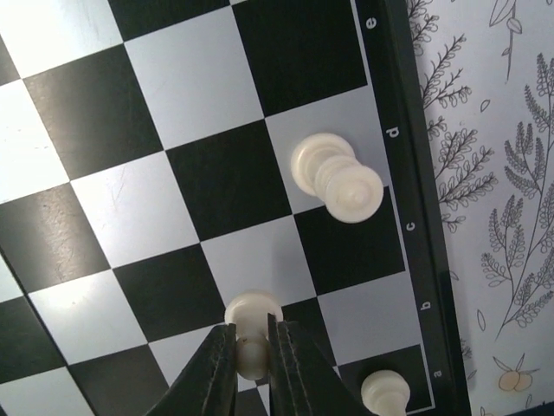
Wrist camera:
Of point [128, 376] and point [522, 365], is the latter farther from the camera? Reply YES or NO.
YES

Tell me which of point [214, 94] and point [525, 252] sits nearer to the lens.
Point [214, 94]

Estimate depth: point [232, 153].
11.3 cm

